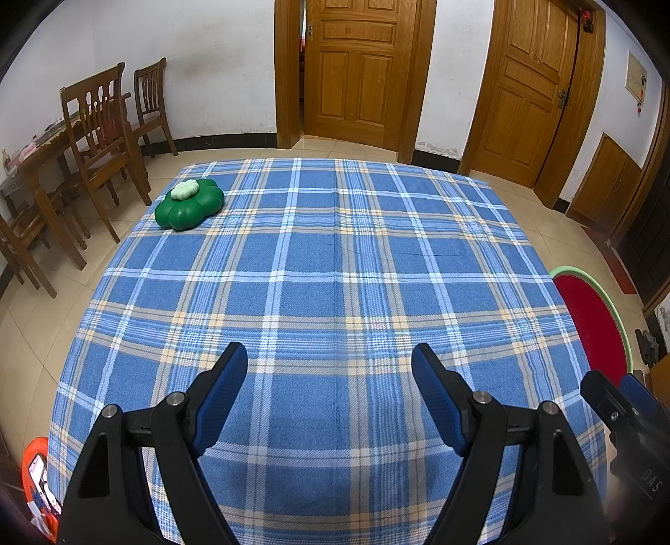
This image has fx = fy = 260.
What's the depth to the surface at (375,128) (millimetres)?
1718 millimeters.
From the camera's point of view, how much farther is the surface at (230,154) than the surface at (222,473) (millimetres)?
1576 millimeters.
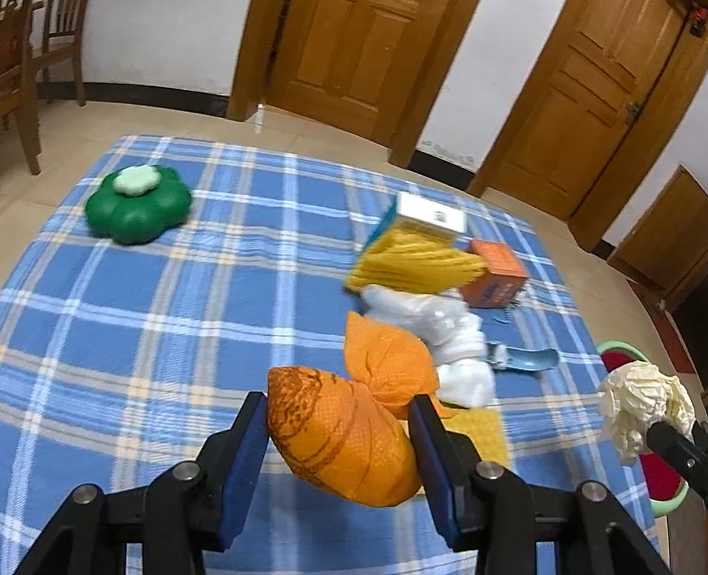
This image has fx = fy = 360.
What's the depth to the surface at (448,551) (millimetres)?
162 millimeters.
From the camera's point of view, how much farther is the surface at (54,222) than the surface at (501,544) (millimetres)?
182 millimeters.
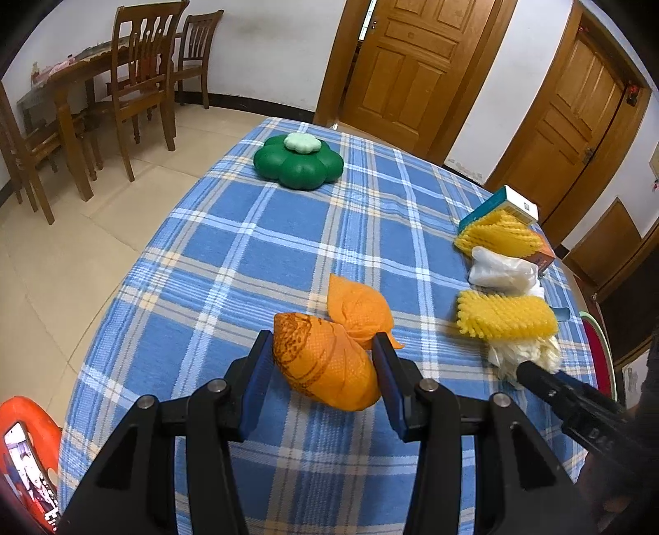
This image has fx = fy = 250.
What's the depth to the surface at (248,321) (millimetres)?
153 millimeters.
